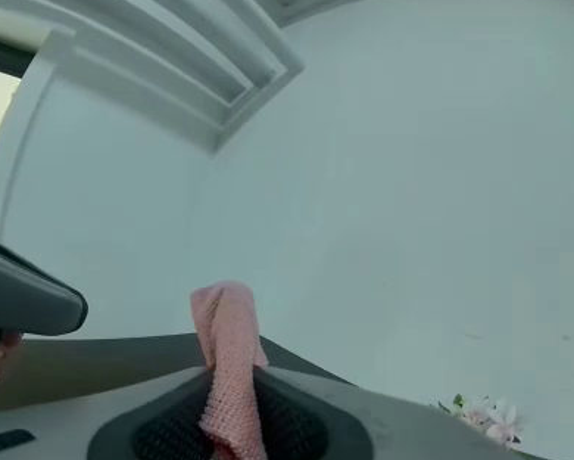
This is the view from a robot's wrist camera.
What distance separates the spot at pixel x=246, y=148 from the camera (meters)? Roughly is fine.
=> around 1.17 m
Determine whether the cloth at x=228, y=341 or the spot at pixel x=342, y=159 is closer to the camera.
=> the cloth at x=228, y=341
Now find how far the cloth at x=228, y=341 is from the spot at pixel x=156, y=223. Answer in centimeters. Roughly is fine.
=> around 114 cm
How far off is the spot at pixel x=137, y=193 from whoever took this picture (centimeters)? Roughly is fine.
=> around 95 cm
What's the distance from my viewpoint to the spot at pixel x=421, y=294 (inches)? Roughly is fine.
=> around 24 in
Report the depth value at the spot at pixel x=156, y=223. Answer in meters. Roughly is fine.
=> around 1.04 m
